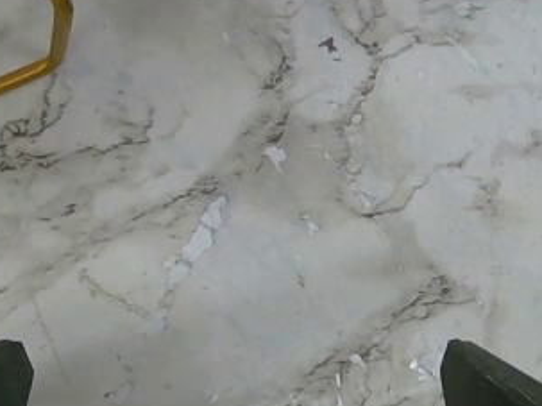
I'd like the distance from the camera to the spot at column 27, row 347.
21.0 centimetres.
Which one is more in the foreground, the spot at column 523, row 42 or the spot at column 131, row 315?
The spot at column 131, row 315.
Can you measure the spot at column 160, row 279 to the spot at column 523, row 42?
17.7 centimetres.
